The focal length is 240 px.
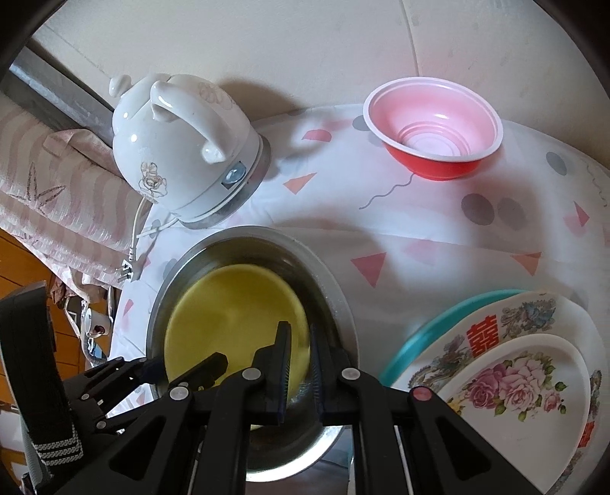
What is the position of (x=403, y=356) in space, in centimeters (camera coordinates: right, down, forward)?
(6.3, 5.6, 12.7)

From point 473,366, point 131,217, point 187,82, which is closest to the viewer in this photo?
point 473,366

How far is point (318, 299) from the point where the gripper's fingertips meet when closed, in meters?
0.02

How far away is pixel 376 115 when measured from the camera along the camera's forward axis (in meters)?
0.16

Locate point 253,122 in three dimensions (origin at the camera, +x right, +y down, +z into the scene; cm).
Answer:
(-6.9, -20.8, 29.4)

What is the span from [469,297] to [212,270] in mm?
192

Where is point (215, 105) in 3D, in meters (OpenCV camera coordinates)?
(-0.080, -0.149, 0.172)

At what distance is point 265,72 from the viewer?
0.689ft

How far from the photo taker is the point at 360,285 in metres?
0.17

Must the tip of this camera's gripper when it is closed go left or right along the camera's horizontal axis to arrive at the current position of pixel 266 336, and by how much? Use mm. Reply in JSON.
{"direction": "left", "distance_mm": 25}

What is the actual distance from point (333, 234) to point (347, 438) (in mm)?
158

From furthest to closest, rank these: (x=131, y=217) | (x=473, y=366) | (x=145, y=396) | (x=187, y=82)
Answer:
(x=131, y=217), (x=145, y=396), (x=187, y=82), (x=473, y=366)

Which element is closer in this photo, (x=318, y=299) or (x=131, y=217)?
(x=318, y=299)

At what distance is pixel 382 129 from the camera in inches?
6.52

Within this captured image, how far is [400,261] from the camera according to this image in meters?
0.16

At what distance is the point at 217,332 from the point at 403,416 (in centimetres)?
14.3

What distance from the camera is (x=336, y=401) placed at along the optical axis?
0.07 meters

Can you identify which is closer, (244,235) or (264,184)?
(244,235)

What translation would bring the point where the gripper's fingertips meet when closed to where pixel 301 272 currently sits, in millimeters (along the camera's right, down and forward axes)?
(-1, -32, 3)

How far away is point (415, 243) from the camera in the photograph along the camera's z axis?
0.520ft

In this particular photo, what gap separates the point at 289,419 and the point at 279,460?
2.8 centimetres

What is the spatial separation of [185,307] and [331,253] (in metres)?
0.12

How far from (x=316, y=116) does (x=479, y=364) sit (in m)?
0.29

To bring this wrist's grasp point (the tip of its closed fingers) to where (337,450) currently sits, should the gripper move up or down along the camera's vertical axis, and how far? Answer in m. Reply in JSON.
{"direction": "down", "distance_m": 0.098}

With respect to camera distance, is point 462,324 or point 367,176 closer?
point 462,324

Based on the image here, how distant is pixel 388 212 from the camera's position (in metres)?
0.17

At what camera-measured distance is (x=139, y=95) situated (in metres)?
0.13
